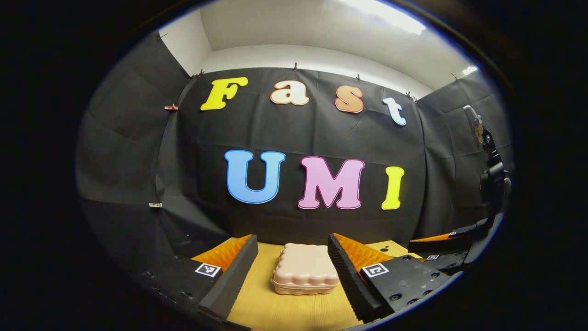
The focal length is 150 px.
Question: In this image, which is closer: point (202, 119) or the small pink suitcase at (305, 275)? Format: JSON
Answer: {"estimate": "small pink suitcase at (305, 275)"}

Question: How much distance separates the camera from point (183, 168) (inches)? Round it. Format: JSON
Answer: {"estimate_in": 29}

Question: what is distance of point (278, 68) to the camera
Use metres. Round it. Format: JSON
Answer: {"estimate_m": 0.86}

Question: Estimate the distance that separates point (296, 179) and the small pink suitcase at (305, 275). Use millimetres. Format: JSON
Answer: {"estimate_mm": 529}

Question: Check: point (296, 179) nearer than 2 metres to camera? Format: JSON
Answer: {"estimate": true}

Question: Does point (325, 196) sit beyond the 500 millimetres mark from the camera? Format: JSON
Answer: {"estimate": true}

